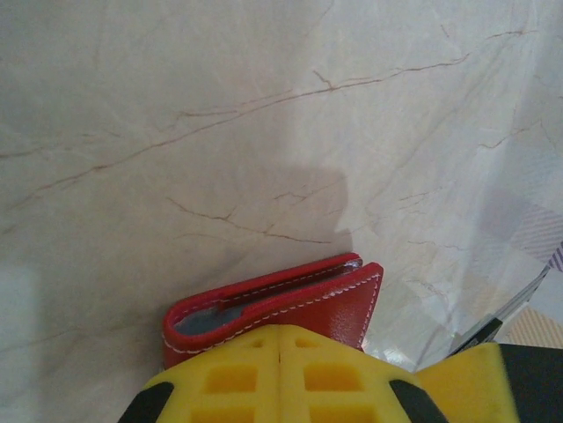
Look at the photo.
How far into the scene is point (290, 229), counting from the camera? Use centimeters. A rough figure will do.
About 10 cm.
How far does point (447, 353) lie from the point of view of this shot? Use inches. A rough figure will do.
About 14 in.
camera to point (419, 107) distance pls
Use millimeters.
About 108 mm.
